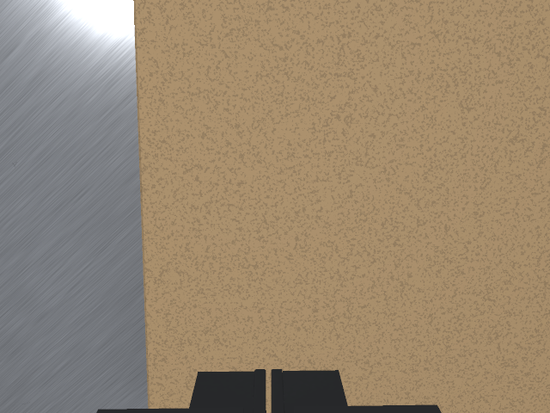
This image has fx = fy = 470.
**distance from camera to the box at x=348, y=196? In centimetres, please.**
approximately 14.5 cm

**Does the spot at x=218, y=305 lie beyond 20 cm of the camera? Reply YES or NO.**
NO

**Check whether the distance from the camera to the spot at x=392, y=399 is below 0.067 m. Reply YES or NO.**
NO

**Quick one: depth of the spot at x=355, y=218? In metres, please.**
approximately 0.146 m

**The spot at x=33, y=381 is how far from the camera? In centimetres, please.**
approximately 18.2 cm

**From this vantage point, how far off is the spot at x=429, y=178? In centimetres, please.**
approximately 14.4 cm

